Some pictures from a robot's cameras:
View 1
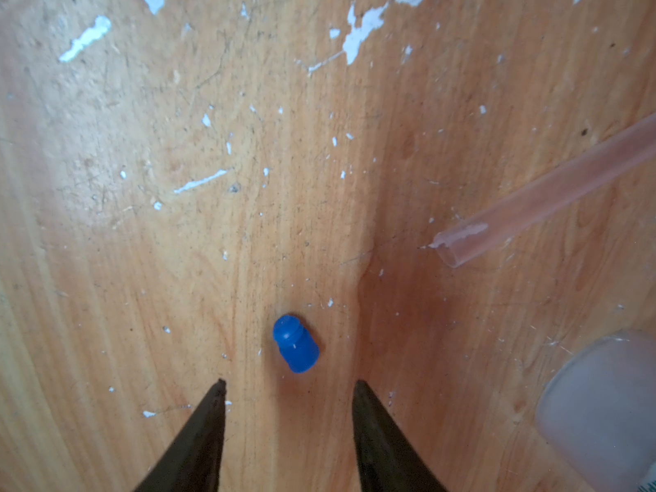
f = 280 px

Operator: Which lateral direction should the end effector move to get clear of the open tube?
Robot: Left
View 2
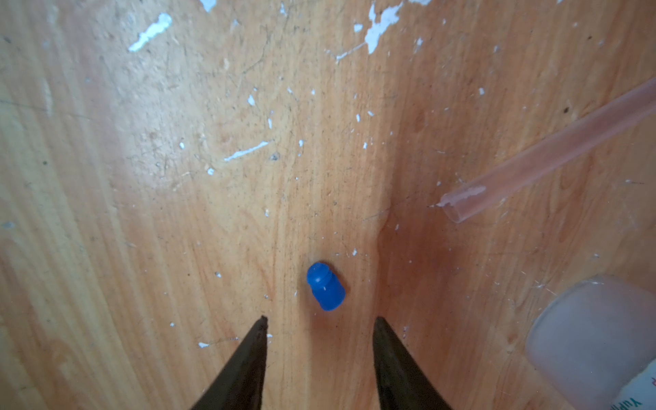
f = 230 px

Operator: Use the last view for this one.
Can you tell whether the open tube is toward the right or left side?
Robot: Right
